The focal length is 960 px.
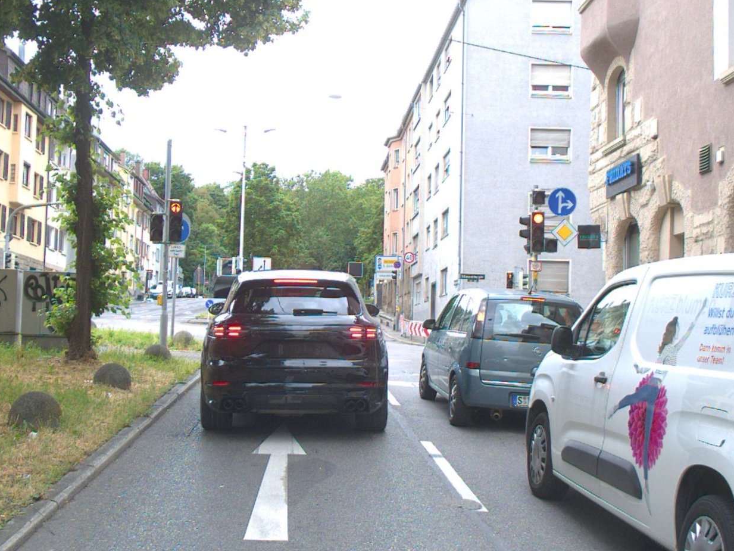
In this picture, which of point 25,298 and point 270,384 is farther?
point 25,298

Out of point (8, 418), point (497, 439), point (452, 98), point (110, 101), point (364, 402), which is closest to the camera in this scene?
point (8, 418)

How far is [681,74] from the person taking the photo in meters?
17.8

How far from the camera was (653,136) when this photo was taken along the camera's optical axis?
19.2m

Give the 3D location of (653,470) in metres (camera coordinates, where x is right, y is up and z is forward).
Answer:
(1.58, -1.03, 5.39)

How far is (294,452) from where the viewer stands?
9017 millimetres

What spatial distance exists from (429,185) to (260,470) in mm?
46815

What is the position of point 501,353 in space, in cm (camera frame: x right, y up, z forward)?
(152, -84, 1095)

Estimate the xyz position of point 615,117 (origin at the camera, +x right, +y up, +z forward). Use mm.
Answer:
(5592, 3394, 21997)

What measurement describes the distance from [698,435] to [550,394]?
8.41ft

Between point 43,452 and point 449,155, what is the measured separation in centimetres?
4035

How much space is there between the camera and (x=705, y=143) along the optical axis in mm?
16856

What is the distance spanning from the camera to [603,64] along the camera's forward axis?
22.0 metres

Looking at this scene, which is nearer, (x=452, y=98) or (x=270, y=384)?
(x=270, y=384)

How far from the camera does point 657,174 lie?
18.9 meters

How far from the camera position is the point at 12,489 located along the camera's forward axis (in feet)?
21.2

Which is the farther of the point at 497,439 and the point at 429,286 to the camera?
the point at 429,286

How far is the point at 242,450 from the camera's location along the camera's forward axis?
30.1ft

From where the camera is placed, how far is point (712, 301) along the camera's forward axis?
17.0 ft

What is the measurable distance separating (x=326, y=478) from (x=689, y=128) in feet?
39.6

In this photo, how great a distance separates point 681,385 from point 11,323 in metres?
13.9

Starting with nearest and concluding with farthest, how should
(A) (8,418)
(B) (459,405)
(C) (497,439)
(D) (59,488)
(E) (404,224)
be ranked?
(D) (59,488) → (A) (8,418) → (C) (497,439) → (B) (459,405) → (E) (404,224)

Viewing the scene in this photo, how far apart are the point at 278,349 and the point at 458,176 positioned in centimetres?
3417
